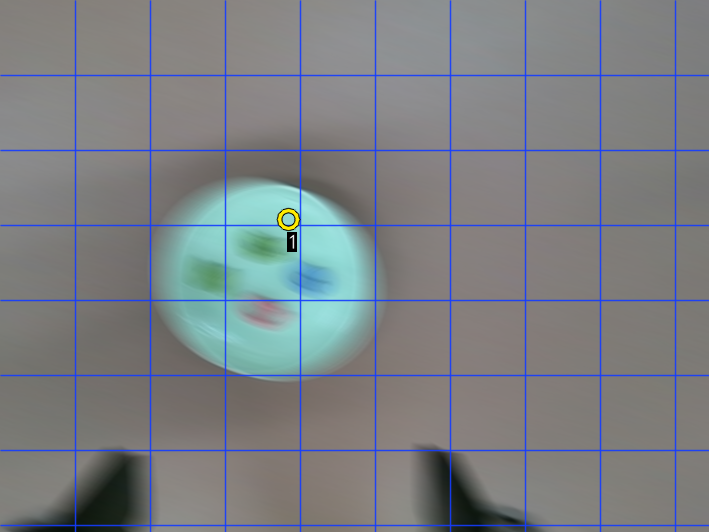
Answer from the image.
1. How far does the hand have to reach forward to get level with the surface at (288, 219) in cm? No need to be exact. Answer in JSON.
{"answer_cm": 31}
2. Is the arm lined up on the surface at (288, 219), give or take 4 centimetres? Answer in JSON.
{"answer": false}
